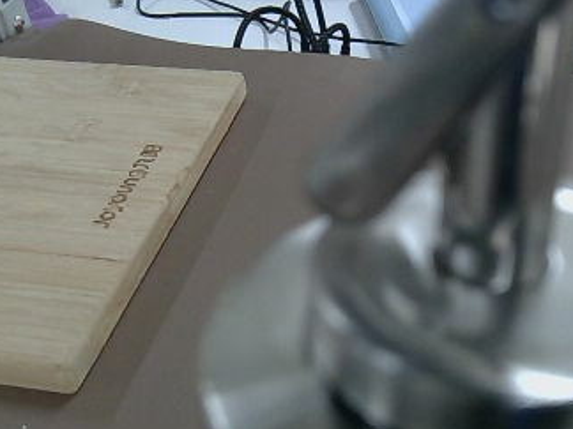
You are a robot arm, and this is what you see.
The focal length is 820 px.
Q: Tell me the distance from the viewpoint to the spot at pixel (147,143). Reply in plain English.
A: It's 44 cm away.
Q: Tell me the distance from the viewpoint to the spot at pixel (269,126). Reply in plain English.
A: It's 48 cm away.
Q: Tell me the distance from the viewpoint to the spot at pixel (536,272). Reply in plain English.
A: It's 14 cm away.
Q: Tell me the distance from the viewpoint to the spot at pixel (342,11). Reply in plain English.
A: It's 83 cm away.
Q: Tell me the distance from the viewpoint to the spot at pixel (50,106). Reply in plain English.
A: It's 48 cm away.
